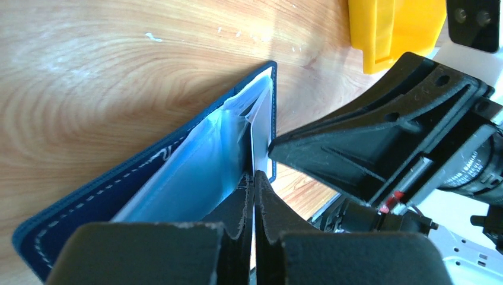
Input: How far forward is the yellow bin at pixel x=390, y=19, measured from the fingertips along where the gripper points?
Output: Approx. 14.8 cm.
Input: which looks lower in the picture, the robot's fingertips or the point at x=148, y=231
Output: In the picture, the point at x=148, y=231 appears lower than the robot's fingertips.
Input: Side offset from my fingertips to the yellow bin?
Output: From here, 12.0 cm to the right.
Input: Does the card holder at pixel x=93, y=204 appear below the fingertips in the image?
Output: Yes.
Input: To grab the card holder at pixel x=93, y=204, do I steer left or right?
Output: I'm going with left.
